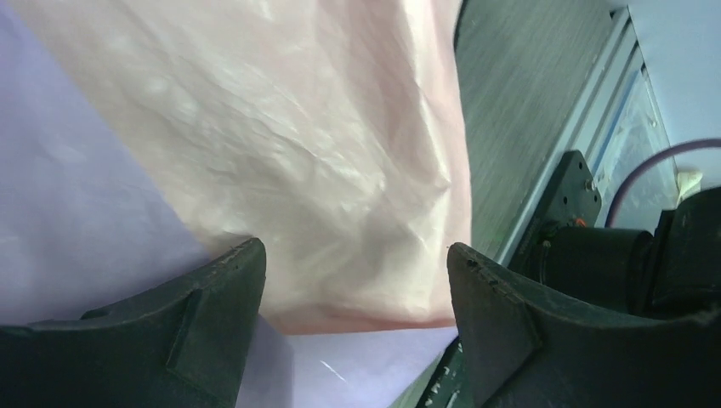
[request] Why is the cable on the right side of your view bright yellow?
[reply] It isn't yellow; the cable is purple.
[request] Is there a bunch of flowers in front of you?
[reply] No, there are no flowers in view.
[request] Determine whether the spot at pixel column 573, row 329 or the point at column 340, row 153 is closer to the camera.
[reply] the spot at pixel column 573, row 329
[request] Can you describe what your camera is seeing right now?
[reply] Two dark gripper fingers reach in from the bottom edge, over a thin, wrinkled pale pink sheet lying next to a pale lavender one. A grey surface shows beyond the sheets. On the right there are black mechanical parts, a purple cable and a white area.
